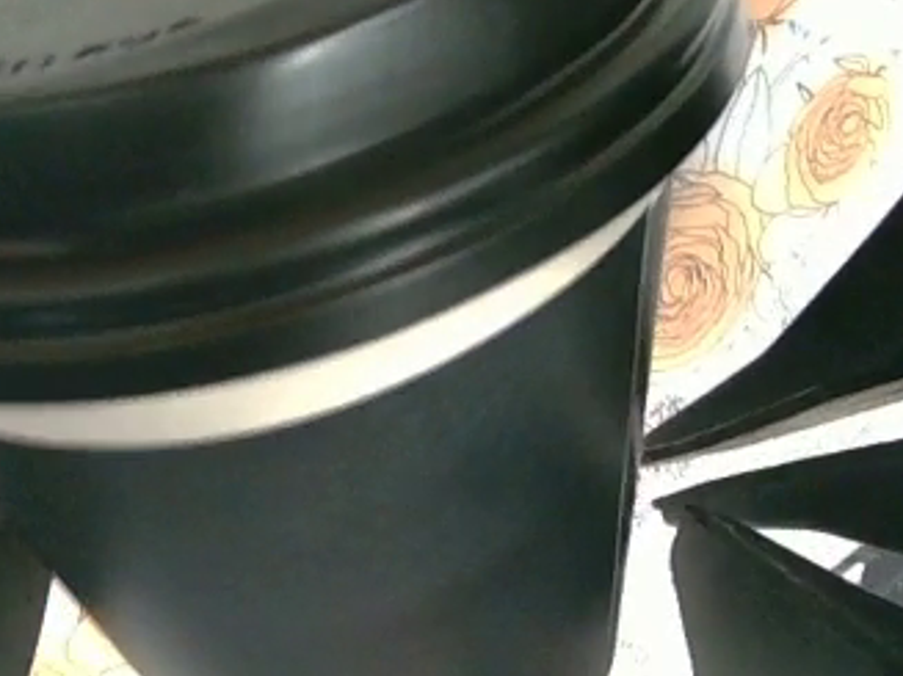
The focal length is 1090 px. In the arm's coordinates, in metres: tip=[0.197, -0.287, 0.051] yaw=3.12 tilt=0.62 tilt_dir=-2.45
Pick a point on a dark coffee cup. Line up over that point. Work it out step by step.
Dark coffee cup: pixel (211, 131)
Spot straight below the gripper: (366, 513)
Gap right in the picture: about -0.033 m
Gap up in the picture: about 0.067 m
Picture right, in the arm's axes = (cos(yaw), sin(yaw)) = (cos(3.12), sin(3.12)) = (-1.000, 0.022)
Picture up, in the arm's axes = (-sin(yaw), cos(yaw)) = (-0.022, -1.000)
Move = gap right * picture right + gap up * picture up = -0.033 * (-1.000, 0.022) + 0.067 * (-0.022, -1.000) = (0.032, -0.068) m
Target = tip + move = (0.197, -0.287) + (0.032, -0.068) = (0.229, -0.355) m
Length of the move = sqrt(0.032^2 + (-0.068)^2) = 0.075 m
Lined up to begin with (within 0.02 m)? 0.075 >= 0.02, so no
